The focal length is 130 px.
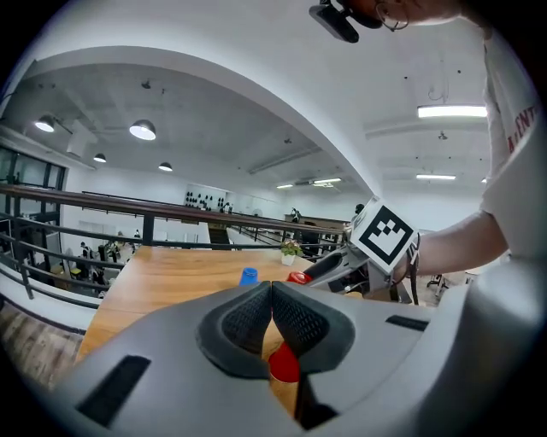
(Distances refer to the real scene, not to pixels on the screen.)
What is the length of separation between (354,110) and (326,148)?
1.627 metres

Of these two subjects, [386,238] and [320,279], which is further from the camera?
[320,279]

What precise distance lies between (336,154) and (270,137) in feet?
7.828

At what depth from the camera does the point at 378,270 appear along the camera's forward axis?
122 mm

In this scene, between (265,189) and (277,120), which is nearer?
(277,120)

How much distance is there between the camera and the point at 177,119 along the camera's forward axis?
253.9 cm

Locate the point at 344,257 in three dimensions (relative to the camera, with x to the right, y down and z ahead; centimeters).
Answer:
(11.6, 5.9, 18.2)

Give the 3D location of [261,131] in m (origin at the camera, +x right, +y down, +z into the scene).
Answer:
(-0.259, -2.419, 3.129)

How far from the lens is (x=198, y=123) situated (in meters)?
2.818

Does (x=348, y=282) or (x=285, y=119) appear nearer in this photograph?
(x=348, y=282)

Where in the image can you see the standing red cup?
(283, 364)

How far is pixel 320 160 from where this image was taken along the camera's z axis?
3977 millimetres

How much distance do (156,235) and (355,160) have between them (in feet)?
20.961

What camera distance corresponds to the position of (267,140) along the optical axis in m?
3.483

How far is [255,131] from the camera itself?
10.198 ft

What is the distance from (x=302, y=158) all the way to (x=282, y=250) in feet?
13.970

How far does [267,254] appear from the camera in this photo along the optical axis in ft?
2.778

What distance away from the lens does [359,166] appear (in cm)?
212.9
